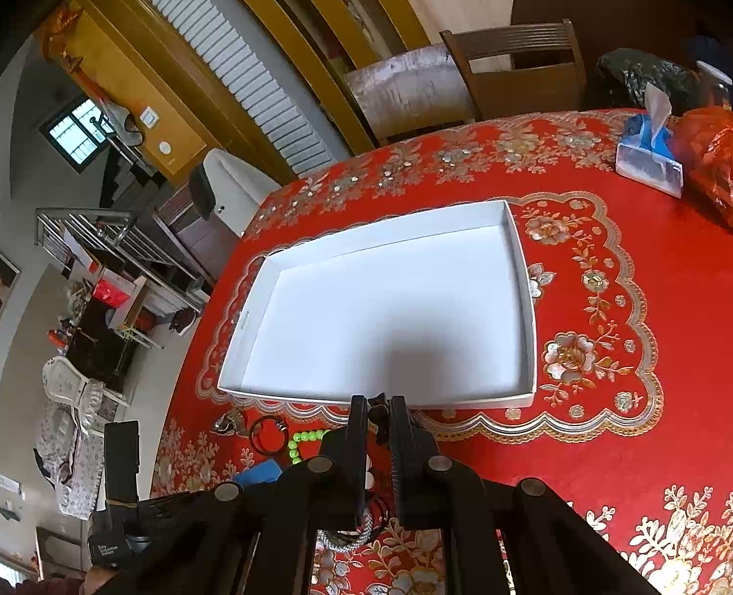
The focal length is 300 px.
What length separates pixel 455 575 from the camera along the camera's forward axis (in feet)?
0.12

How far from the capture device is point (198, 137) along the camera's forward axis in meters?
0.91

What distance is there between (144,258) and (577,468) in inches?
102.38

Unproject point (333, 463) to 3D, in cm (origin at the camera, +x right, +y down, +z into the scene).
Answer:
(-0.9, 4.3, 7.0)

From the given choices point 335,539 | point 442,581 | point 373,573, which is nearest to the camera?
point 442,581

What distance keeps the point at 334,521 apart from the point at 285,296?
36.4 centimetres

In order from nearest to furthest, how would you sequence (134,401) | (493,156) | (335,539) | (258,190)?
(335,539), (493,156), (258,190), (134,401)

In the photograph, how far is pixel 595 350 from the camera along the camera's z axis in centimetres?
18.8

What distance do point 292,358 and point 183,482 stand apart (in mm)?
252

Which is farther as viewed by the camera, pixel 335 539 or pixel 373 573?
pixel 335 539

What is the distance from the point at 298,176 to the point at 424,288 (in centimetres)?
106.6

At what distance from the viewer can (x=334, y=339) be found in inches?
12.48

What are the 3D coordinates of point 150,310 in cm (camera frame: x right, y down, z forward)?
(-228.3, 7.2, 258.6)

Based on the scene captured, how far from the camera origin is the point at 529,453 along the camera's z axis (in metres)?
0.17

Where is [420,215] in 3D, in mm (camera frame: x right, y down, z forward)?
(60, -92, 326)

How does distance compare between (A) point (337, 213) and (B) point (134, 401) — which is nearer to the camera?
(A) point (337, 213)

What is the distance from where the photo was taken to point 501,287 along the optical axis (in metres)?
0.26

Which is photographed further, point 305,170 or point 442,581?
point 305,170

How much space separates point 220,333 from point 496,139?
54.7 cm

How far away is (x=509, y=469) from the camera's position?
17.3 centimetres

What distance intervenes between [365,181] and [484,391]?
0.40 metres

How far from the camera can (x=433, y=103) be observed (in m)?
0.77

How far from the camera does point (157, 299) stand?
233.6 cm
